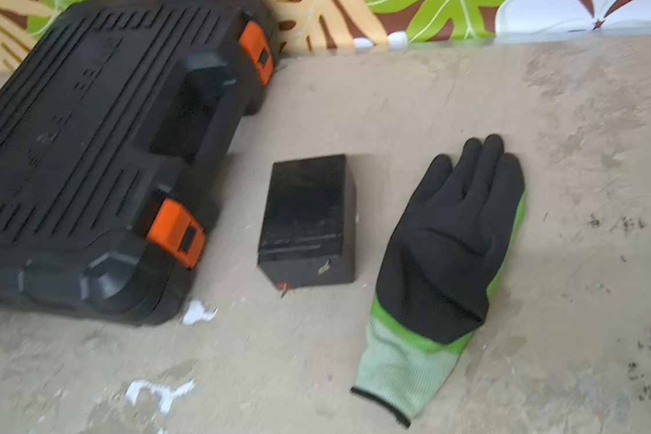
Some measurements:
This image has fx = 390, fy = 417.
Question: Which side of the frame, right or left, would you cut away to lose the orange latch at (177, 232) while keeping the black-and-green work glove?
[1] left
[2] right
Answer: 1

Question: Reading the image from its right edge, does the orange latch come later than the black-and-green work glove?
[1] no
[2] yes
Answer: 2

